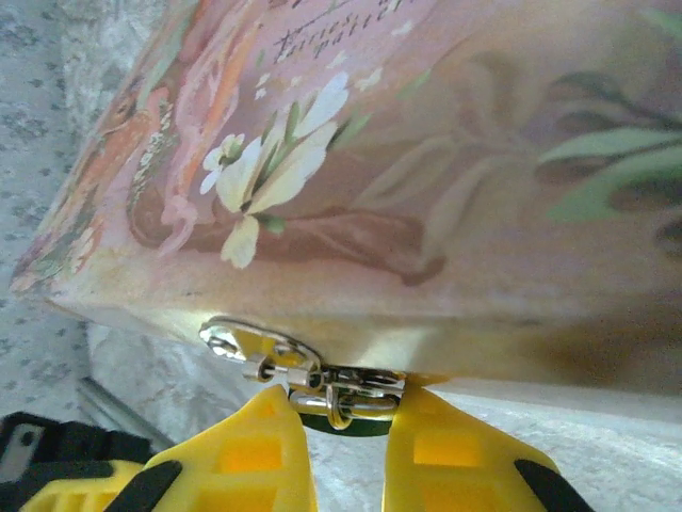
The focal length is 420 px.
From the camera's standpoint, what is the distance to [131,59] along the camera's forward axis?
0.394m

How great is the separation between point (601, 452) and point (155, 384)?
0.424 metres

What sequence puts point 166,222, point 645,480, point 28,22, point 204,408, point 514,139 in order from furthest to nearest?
point 28,22 → point 204,408 → point 645,480 → point 166,222 → point 514,139

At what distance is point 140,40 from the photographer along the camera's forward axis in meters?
0.380

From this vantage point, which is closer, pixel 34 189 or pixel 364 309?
pixel 364 309

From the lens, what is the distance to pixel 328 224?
6.8cm

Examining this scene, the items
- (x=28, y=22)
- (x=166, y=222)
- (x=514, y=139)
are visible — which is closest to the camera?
(x=514, y=139)

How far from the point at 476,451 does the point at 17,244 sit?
66.0 centimetres

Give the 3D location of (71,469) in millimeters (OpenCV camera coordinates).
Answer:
(-101, 80, 154)

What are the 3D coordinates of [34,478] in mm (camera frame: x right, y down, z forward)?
(-115, 83, 153)

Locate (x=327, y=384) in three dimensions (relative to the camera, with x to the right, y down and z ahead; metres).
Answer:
(-0.003, 0.025, 0.081)

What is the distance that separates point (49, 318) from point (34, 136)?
0.249m

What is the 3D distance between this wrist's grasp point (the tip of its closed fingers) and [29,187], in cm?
62.9

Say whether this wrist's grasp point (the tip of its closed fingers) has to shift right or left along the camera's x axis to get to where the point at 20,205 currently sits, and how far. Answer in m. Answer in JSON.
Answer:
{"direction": "left", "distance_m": 0.426}

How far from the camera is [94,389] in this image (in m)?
0.585

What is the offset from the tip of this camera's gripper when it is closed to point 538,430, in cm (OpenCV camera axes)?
(9.0, 4.6, 9.8)

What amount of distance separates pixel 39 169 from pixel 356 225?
2.126 ft

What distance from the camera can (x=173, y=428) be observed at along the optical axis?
438 millimetres

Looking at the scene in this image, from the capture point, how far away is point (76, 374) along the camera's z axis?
0.612m

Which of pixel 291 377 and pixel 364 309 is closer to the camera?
pixel 364 309

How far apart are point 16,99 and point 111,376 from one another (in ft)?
1.225

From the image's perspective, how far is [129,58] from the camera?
0.397 metres

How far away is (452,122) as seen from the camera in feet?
0.200

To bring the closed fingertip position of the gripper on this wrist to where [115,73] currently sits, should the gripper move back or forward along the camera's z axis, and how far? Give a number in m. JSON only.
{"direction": "forward", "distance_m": 0.326}

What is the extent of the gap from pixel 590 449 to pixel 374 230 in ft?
0.586

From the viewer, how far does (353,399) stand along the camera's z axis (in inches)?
3.32

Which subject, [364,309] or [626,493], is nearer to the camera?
[364,309]
